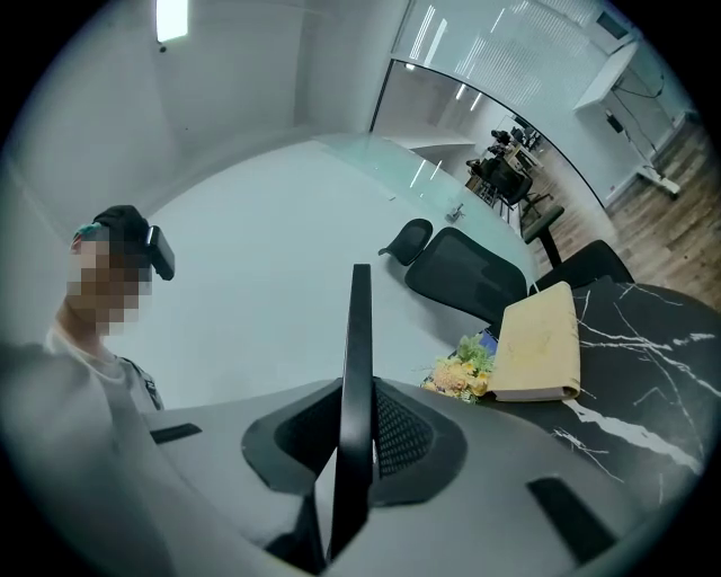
which farther the spot at pixel column 279, row 417 vs the spot at pixel column 401, row 258 - the spot at pixel column 401, row 258
lens-to-spot at pixel column 455, row 221 distance - 100.3 centimetres
distance camera to the spot at pixel column 491, row 227 - 122.6 centimetres
